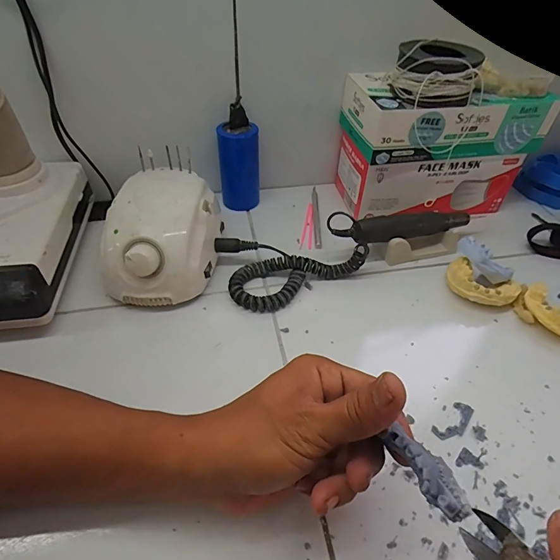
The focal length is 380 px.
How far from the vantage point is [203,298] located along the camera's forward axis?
38.9 cm

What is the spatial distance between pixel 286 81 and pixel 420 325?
0.324m

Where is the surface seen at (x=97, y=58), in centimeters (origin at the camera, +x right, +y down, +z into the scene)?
(-21.8, -26.5, 45.5)

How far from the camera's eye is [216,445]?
8.55 inches

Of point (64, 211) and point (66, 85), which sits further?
point (66, 85)

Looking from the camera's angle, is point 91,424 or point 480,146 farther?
point 480,146

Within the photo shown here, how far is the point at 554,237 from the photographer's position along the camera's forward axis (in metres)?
0.445

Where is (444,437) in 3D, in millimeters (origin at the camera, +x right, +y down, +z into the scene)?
(128, 122, 295)

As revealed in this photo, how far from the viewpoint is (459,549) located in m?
0.244

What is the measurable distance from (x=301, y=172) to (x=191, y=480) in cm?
42.0

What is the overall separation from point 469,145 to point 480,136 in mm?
13

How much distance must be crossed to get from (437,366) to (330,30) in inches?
15.01

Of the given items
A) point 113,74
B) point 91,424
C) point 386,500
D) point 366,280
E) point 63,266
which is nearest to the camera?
point 91,424

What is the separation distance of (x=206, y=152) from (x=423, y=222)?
26.7 centimetres

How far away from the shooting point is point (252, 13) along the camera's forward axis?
0.398 metres

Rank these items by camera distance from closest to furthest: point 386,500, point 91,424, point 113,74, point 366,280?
point 91,424, point 386,500, point 366,280, point 113,74

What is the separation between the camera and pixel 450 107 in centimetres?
38.3

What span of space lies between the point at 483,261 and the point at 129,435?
1.141ft

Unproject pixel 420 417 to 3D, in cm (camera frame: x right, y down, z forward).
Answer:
(11.2, 11.0, 30.5)

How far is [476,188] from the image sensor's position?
0.470 meters

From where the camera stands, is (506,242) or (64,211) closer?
(64,211)

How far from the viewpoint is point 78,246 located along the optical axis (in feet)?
1.343

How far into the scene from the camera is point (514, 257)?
44.4cm
